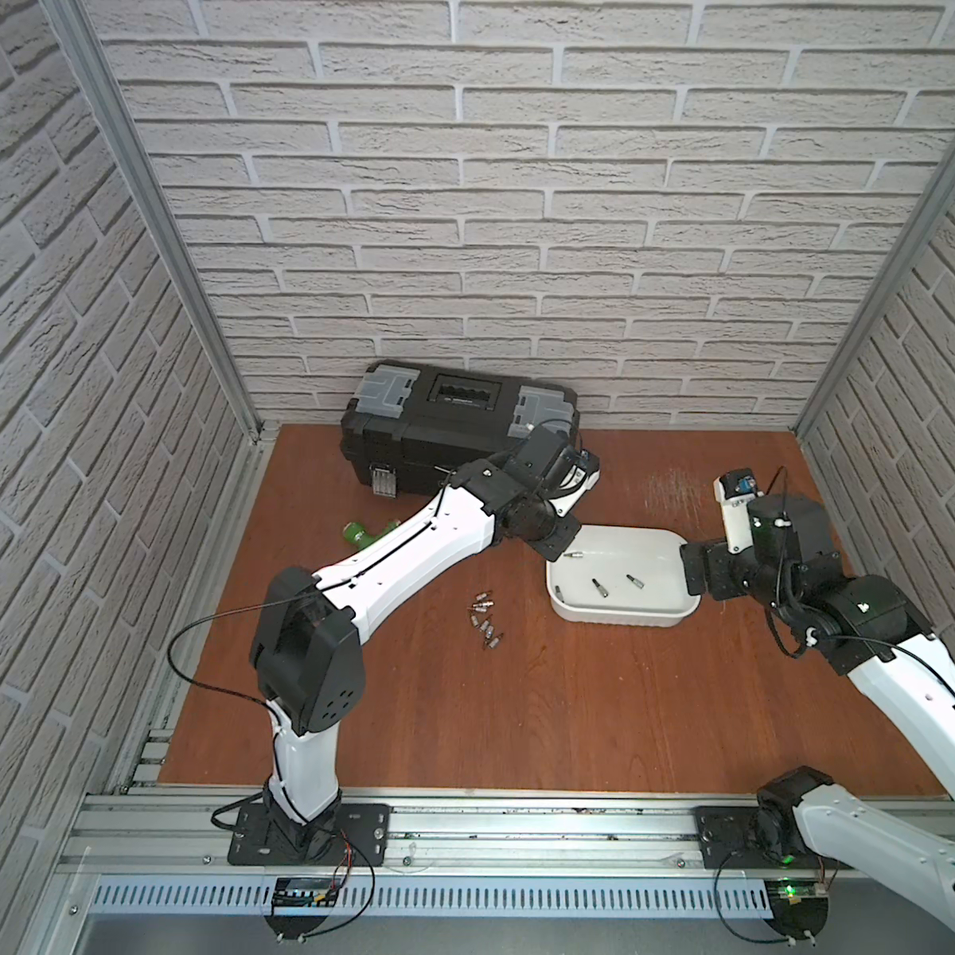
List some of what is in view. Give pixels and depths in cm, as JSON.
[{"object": "aluminium front rail", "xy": [481, 857], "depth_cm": 74.1}]
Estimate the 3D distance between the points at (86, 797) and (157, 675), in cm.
19.1
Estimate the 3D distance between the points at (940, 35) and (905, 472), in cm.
60.3
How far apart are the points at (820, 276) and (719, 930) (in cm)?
99.2
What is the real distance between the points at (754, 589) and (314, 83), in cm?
84.4
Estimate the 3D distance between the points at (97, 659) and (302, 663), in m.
0.510
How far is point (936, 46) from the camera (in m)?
0.739
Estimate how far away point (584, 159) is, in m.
0.851
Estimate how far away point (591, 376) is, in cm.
116.9
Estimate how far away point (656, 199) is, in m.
0.895
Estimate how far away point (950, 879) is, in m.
0.477
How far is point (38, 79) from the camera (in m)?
0.682
